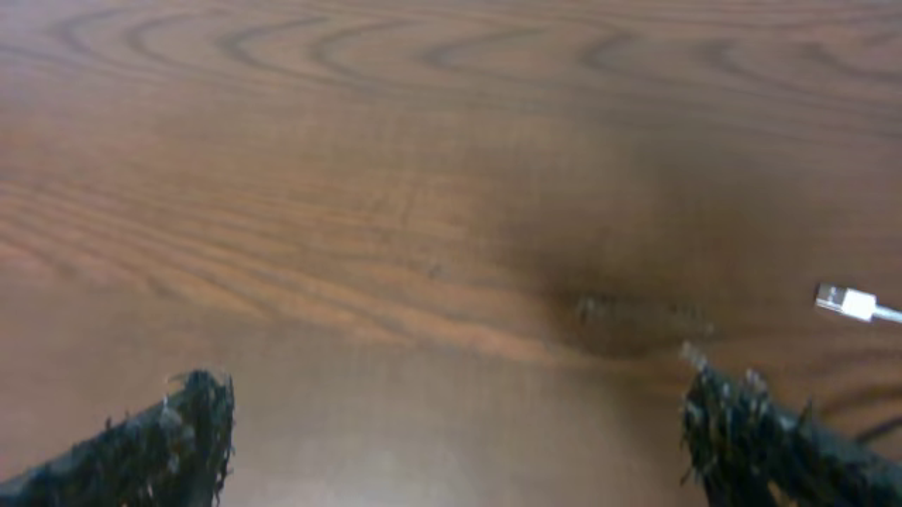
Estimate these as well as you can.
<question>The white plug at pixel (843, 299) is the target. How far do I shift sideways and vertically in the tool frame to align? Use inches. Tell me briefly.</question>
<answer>Go 9.4 inches to the right and 2.7 inches down.</answer>
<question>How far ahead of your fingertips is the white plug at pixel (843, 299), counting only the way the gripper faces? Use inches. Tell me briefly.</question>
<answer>Close to 6.6 inches.</answer>
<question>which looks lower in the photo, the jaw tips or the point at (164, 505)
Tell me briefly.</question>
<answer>In the photo, the point at (164, 505) appears lower than the jaw tips.</answer>
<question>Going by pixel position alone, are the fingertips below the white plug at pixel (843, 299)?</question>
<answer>Yes.</answer>
